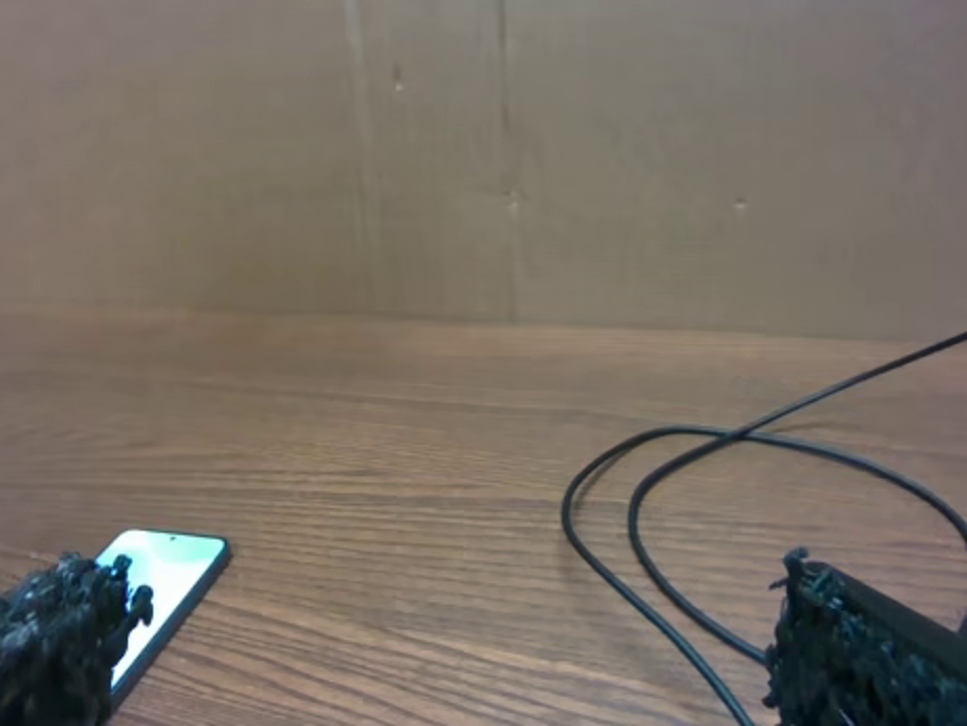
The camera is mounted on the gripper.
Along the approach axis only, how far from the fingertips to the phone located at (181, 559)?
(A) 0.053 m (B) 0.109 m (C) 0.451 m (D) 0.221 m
(D) 0.221 m
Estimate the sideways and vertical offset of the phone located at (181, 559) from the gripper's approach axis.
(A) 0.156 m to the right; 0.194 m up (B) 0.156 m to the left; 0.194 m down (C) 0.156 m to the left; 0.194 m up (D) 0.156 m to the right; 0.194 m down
(B) 0.156 m to the left; 0.194 m down
